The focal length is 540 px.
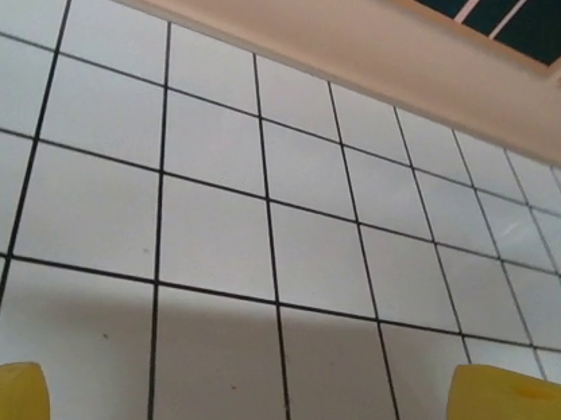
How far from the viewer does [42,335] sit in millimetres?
316

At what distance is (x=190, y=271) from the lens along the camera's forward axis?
1.298 feet

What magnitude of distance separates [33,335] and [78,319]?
29 millimetres

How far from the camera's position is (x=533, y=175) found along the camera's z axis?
772 millimetres

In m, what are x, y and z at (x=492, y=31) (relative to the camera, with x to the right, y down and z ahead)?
(0.253, -0.214, 0.651)

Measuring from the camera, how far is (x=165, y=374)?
1.127 feet

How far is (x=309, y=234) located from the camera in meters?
0.481

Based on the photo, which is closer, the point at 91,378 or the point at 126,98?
the point at 91,378

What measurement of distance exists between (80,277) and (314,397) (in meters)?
0.188

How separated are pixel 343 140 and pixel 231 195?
0.590 ft

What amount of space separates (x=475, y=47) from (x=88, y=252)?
533 mm

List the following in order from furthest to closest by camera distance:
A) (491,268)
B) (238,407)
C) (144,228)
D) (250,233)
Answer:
(491,268) > (250,233) > (144,228) > (238,407)

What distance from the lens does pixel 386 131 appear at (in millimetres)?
640

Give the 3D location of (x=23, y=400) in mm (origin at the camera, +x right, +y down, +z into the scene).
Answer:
(-41, 30, 82)

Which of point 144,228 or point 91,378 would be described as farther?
point 144,228

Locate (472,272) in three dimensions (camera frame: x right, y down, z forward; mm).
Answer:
(200, 65, 577)

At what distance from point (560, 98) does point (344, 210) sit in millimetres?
429

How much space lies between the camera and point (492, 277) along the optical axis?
0.589 meters

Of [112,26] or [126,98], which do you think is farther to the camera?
[112,26]

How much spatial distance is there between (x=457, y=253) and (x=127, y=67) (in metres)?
0.386

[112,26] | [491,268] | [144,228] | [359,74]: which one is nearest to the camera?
[144,228]

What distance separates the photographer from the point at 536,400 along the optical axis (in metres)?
0.080

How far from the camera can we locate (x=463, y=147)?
0.713 m
